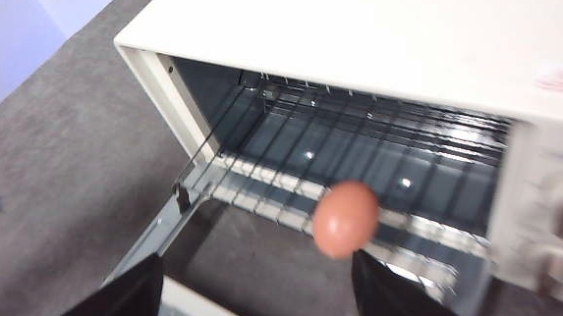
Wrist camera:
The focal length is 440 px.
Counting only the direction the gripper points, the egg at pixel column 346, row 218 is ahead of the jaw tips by 7 inches.
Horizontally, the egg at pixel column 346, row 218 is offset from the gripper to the right.
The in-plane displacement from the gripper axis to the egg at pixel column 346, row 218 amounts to 2 inches right and 3 inches down.
